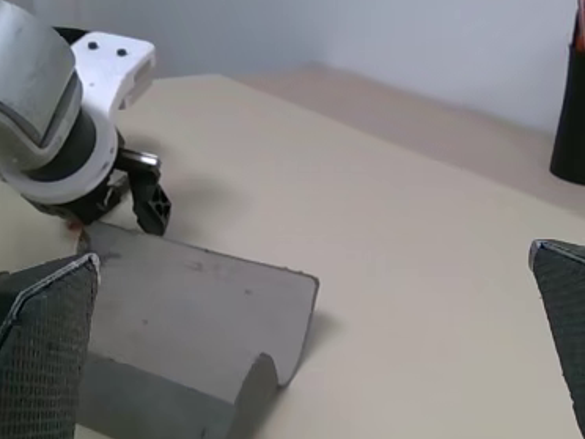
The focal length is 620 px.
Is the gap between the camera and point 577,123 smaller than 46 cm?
Nope.
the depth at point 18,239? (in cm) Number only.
39.6
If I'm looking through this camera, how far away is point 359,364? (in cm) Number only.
31.6
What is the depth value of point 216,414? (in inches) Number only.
9.6
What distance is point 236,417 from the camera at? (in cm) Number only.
24.7
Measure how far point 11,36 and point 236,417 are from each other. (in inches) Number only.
7.7
